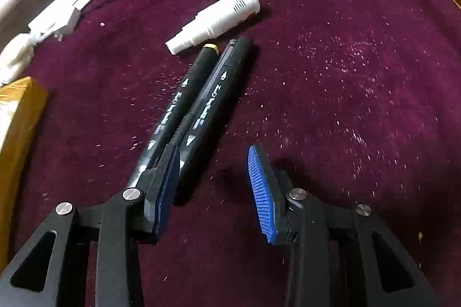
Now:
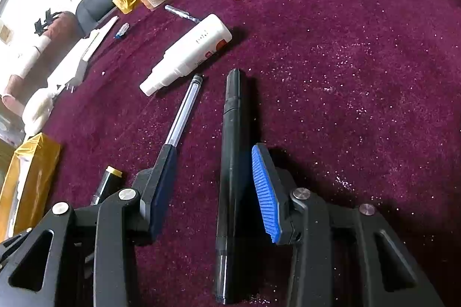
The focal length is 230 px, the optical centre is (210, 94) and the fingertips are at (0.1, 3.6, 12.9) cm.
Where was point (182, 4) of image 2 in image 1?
out of view
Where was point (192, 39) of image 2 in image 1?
[227, 6]
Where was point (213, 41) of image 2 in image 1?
[246, 12]
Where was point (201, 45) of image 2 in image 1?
[236, 13]
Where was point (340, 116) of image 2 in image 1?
[354, 91]
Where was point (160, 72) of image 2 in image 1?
[190, 31]
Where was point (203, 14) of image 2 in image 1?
out of view
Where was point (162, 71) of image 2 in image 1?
[192, 30]
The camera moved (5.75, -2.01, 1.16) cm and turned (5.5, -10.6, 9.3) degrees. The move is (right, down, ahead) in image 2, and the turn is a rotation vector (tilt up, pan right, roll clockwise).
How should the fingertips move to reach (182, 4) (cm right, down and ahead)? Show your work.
Same point in image 1: out of view, so can't triangulate
Estimated depth ≈ 33.0 cm
Right of the camera ≈ -4.4 cm
Down from the camera ≈ -13.7 cm
Offset = (right, down, depth) - fingertips = (-4.4, -13.7, 33.0) - (0.1, 3.6, 12.9) = (-4.5, -17.3, 20.1) cm
Is that point where the fingertips would close? no
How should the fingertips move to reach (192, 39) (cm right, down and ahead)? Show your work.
Same point in image 1: (227, 6)
Lens distortion: small
With the camera's turn undone = (227, 6) rotated by (-5.5, 10.6, -9.3) degrees = (257, 24)
Shift in x = 257 - 192 = 65 px
Pixels from centre = 257 - 210 = 47 px
Depth = (focal length × move right - pixels from centre × move ahead) / shift = (230 × 5.75 - 47 × 1.16) / 65 = (1322.5 - 54.52) / 65 = 1267.98 / 65 = 19.5 cm
Right of the camera = (x - centre x) × depth / focal length = (192 - 210) × 19.5 / 230 = -1.5 cm
Down from the camera = (y - centre y) × depth / focal length = (39 - 94) × 19.5 / 230 = -4.7 cm
Offset = (right, down, depth) - fingertips = (-1.5, -4.7, 19.5) - (0.1, 3.6, 12.9) = (-1.6, -8.3, 6.6) cm
Is that point where the fingertips would close? no
